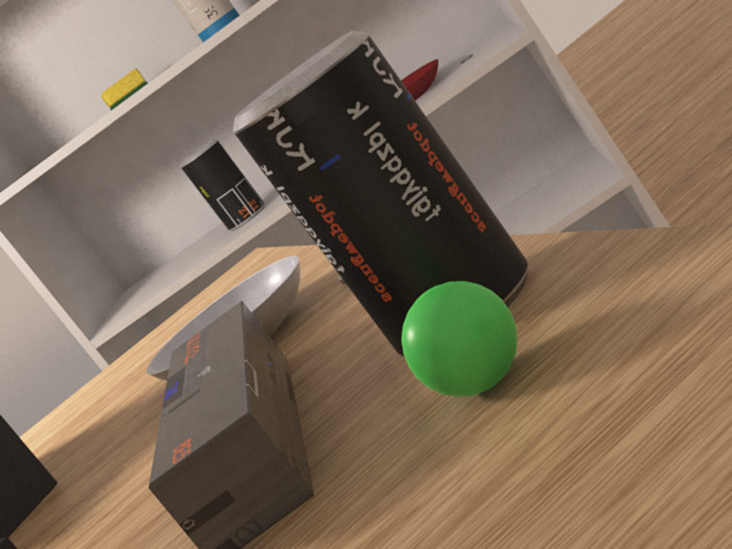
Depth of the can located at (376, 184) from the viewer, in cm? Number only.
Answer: 46.7
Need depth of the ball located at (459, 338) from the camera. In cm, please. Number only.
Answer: 40.7
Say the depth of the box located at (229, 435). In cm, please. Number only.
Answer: 43.9
